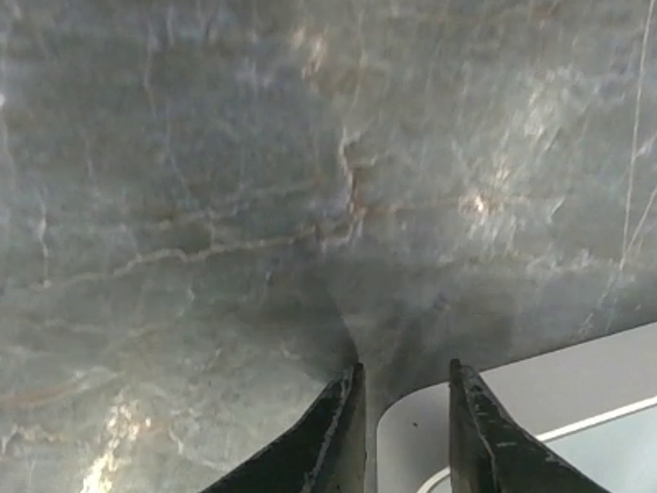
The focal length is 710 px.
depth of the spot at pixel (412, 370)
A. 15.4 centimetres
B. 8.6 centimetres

A

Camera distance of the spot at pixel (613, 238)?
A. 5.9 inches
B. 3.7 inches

A

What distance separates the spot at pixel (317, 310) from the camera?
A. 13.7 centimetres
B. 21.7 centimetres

A

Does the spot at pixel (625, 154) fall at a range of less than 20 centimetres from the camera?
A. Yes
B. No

A

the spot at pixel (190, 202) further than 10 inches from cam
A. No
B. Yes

A

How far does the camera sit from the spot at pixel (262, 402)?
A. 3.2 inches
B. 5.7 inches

B

